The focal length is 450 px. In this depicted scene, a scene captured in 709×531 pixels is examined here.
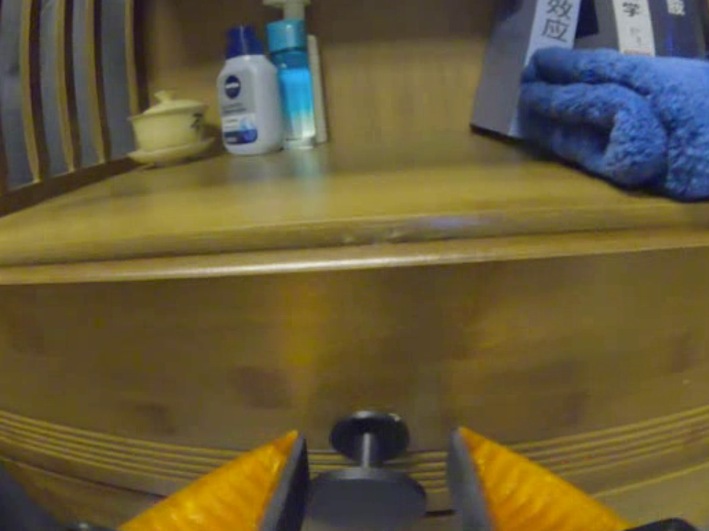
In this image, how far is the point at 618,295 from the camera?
122mm

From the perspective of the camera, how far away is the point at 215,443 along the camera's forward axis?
15.1 centimetres

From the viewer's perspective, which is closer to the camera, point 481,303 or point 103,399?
point 481,303

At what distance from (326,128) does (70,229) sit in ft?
1.145

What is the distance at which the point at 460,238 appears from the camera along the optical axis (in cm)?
13.4

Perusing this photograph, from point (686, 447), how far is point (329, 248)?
0.597ft

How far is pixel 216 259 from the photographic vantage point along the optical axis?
0.137m

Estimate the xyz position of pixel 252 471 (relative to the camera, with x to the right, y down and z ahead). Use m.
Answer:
(-0.030, 0.066, 0.112)

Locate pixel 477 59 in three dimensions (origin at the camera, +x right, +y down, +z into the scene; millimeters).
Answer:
(129, -257, 428)

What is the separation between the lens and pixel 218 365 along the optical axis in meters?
0.139

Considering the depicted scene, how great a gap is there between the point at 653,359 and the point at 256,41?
0.407 m

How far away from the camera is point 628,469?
147mm

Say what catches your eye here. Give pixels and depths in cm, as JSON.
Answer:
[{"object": "drawer knob", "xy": [371, 440], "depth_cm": 13.7}, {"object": "desk", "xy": [320, 218], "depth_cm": 14.1}, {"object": "small lidded cup", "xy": [168, 125], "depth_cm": 38.2}, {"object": "folded blue towel", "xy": [705, 121], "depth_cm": 10.7}]

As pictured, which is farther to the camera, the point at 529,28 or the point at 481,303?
the point at 529,28

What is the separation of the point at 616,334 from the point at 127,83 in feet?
1.704

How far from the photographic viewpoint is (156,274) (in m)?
0.131

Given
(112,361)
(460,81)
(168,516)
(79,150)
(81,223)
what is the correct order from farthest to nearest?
(460,81) > (79,150) > (81,223) > (112,361) > (168,516)

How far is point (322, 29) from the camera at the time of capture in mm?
425
